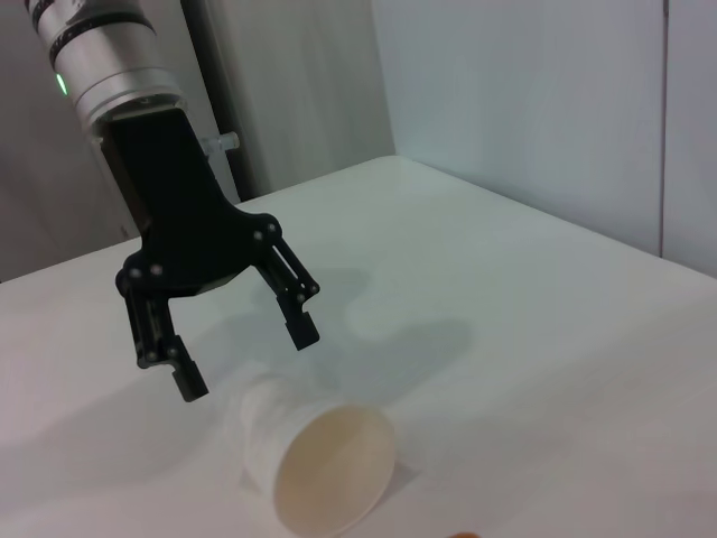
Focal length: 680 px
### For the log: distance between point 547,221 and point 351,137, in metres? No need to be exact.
Around 0.78 metres

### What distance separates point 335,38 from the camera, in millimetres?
Around 1266 millimetres

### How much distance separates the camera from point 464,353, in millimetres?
Around 483 millimetres

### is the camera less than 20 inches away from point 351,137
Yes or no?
No

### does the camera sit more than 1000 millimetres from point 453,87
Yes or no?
No

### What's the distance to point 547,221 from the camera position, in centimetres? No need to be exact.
Around 65 centimetres

